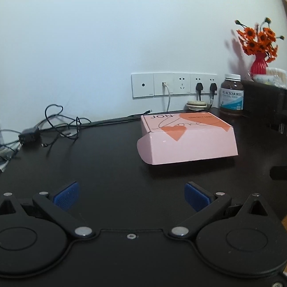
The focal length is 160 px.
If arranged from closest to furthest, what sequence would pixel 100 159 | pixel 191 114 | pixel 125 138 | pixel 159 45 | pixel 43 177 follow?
pixel 43 177 < pixel 100 159 < pixel 191 114 < pixel 125 138 < pixel 159 45

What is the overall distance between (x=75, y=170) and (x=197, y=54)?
66.6cm

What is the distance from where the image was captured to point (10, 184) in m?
0.229

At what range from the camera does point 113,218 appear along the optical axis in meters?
0.184

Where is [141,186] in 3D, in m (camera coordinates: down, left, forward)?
(0.064, 0.003, 0.242)

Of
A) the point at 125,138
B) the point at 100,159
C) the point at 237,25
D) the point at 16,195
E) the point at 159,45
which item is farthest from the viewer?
the point at 237,25

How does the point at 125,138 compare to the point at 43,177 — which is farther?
the point at 125,138

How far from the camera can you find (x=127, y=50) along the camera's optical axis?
21.08 inches

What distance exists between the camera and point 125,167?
29.0cm

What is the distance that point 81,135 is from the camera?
451 millimetres

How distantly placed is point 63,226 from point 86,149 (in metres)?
0.324

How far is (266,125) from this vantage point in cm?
48.9

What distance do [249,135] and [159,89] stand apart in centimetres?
37.6

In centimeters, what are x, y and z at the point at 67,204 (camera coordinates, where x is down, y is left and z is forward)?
(4.5, 5.6, 10.7)

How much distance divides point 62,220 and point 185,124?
0.285 metres

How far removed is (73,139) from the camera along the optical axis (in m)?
0.424

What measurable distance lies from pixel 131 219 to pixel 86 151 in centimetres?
22.1

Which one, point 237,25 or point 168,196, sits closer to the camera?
point 168,196

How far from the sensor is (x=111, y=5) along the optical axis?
0.448 m

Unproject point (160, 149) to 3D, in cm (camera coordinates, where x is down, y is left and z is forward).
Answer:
(0.9, -2.8, 27.4)

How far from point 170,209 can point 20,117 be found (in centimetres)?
59.4

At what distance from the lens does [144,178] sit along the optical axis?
261mm

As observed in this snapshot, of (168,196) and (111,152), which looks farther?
(111,152)
